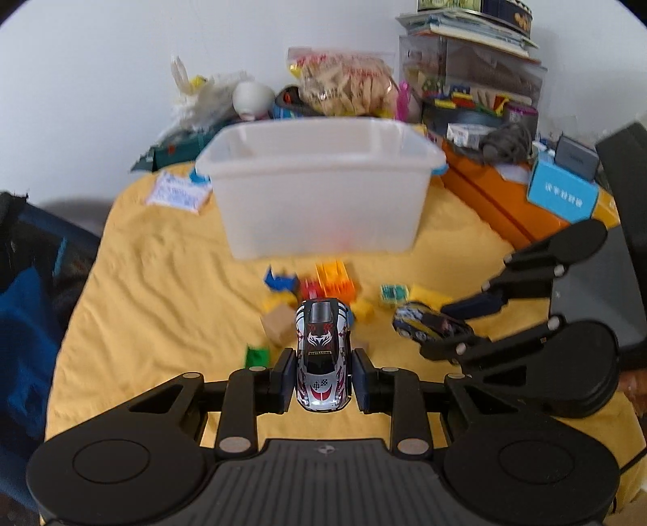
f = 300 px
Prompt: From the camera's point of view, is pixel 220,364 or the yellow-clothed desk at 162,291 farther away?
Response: the yellow-clothed desk at 162,291

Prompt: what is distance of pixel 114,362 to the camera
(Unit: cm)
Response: 26.8cm

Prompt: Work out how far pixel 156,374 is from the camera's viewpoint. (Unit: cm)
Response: 26.5cm

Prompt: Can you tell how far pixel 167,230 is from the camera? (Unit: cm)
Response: 43.6cm

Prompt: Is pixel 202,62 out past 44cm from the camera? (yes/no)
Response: yes

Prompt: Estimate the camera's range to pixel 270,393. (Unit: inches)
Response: 3.8in

